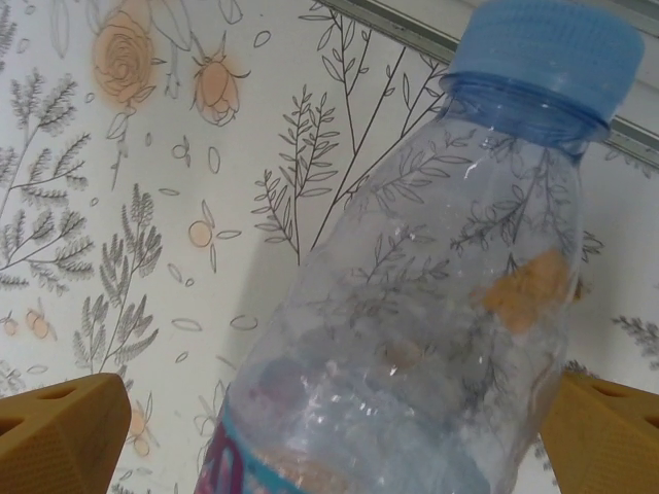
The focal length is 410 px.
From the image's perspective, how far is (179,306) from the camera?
5.81 inches

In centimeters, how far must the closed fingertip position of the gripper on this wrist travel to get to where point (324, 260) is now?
4.2

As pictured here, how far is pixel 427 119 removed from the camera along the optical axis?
4.26 inches

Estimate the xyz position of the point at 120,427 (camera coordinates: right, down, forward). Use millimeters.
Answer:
(-48, 41, 91)

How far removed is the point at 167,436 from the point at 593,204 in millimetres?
168

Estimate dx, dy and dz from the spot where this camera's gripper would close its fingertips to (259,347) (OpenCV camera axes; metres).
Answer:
(-0.023, -0.001, 0.038)

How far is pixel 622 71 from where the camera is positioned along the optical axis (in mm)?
84

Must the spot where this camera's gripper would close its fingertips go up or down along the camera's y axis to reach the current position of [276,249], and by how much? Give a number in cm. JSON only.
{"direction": "up", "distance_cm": 3.3}

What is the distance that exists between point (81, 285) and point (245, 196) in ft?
0.284

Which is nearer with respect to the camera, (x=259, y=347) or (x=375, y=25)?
(x=375, y=25)

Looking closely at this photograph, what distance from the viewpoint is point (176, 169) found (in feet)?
0.452

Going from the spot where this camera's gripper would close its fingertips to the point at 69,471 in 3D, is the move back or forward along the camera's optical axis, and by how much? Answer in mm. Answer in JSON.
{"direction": "back", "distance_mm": 19}

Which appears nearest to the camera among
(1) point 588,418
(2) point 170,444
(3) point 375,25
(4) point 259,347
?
(1) point 588,418

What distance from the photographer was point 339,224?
0.398ft

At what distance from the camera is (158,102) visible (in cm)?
13.6

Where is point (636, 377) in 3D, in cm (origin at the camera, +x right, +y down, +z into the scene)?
(7.7, 3.3, 10.1)

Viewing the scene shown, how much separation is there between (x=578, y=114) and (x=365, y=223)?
5.7cm

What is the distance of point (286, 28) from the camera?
0.383ft

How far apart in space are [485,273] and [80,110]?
15.0 centimetres

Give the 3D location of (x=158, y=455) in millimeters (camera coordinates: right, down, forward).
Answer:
(-71, 86, 165)

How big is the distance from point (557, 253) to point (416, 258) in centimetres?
3.4

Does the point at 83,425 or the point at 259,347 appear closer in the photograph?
the point at 83,425

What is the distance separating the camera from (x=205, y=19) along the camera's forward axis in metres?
0.125

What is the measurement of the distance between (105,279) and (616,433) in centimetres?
16.5

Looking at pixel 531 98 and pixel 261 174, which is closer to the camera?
pixel 531 98

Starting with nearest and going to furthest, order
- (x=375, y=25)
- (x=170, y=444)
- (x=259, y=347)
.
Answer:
(x=375, y=25) < (x=259, y=347) < (x=170, y=444)

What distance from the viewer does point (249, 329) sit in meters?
0.139
